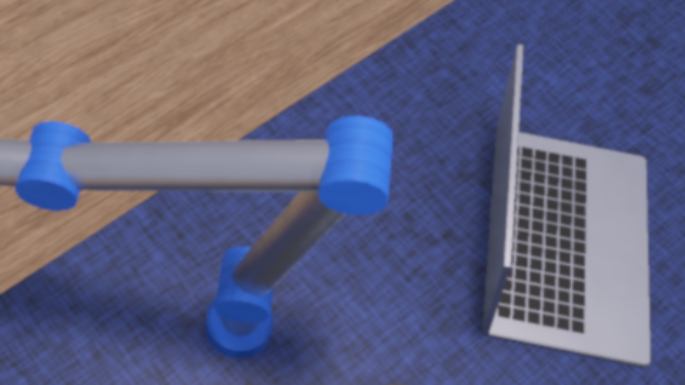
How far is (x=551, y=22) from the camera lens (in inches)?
64.19

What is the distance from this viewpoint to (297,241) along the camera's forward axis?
40.86 inches

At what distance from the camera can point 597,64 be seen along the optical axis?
1.602m

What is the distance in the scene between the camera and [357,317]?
1.346 meters

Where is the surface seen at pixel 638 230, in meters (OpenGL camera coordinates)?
(0.398, -0.050, -1.457)

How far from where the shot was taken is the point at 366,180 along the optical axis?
905 mm

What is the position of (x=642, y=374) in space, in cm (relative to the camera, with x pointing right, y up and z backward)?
(37.6, -22.8, -136.9)

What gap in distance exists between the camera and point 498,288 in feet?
4.056

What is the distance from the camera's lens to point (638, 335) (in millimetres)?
1381

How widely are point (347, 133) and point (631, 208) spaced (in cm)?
67.2

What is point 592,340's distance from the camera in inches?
53.86

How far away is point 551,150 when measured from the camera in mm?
1500

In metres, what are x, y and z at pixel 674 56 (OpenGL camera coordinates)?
(0.504, 0.209, -1.632)
